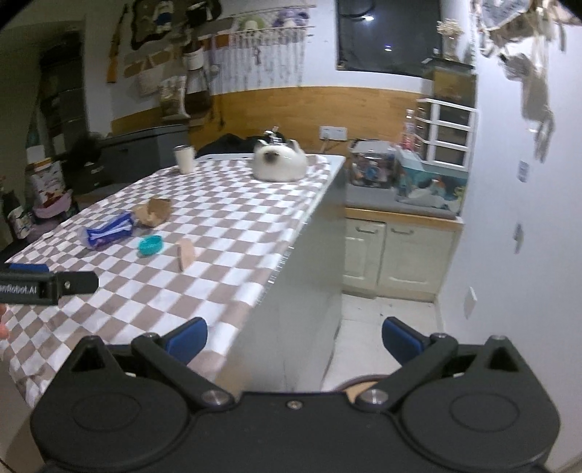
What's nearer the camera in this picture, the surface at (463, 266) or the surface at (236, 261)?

The surface at (236, 261)

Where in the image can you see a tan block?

(186, 254)

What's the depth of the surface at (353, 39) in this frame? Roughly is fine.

51 inches

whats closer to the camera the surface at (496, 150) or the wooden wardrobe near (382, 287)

No wooden wardrobe visible

